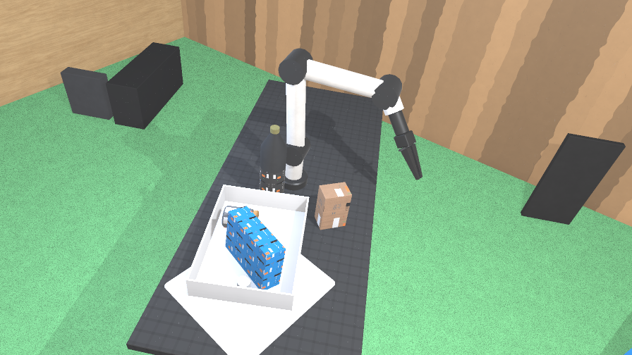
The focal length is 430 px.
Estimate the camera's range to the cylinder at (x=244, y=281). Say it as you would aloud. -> Four feet.
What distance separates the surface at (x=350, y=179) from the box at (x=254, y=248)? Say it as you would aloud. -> Two feet.
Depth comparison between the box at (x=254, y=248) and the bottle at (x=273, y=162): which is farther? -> The bottle.
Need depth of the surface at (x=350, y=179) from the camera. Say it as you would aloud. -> Six feet.
